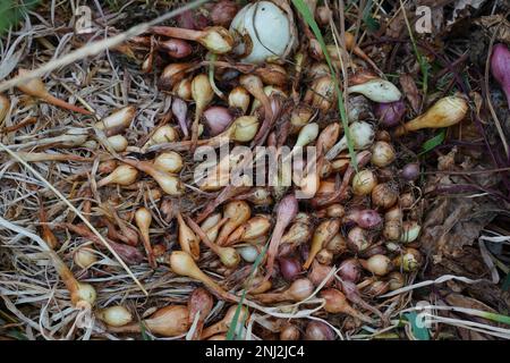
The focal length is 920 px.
Find the distance between the onion bulb located at (x=161, y=322) and the spot at (x=372, y=176). I need it in mm. Answer in JSON.
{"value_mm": 269}
How much distance separates the camera from the spot at (x=277, y=311)? I need it in mm. Answer in JSON.
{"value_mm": 966}
Can you estimate how far the spot at (x=159, y=79) is from the small onion located at (x=115, y=315)? I need it in mm. Answer in JSON.
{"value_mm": 261}
What's the camera depth reading for the small onion located at (x=115, y=315)? I need it in mm. Answer in JSON.
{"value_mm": 948}
In this picture, how far from the camera is the red onion located at (x=180, y=114)? I need it in mm. Answer in JSON.
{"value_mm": 1004}
In this picture, how far from the camera is the spot at (x=116, y=150)? I need it in mm. Answer in JSON.
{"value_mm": 988}
